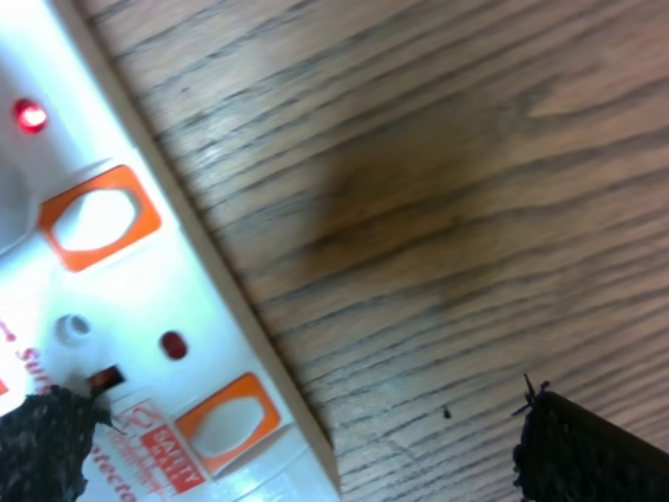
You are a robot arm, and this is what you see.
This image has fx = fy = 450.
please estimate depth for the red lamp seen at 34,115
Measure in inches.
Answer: 3 in
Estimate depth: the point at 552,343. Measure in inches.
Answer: 5 in
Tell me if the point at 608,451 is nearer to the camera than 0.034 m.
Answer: no
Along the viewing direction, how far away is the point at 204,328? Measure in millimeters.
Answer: 99 mm
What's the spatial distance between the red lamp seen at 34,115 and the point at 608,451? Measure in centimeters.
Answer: 12 cm
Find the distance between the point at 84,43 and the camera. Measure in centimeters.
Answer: 9 cm
